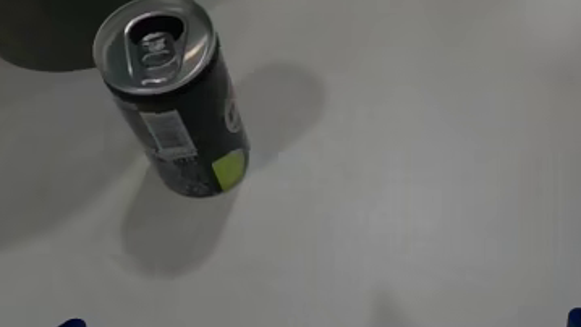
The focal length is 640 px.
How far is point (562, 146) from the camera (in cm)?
35.5
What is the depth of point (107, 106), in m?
0.376
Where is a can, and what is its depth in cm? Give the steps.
Location: (170, 73)
Endpoints: (127, 121), (227, 71)
Span in the image = √((227 − 127)² + (121 − 71)²) = 112 px
Physical span ≈ 4.9 cm
Depth = focal length × physical span / span in the image = 640 × 4.9 / 112 = 28.0 cm
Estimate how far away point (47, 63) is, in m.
0.381
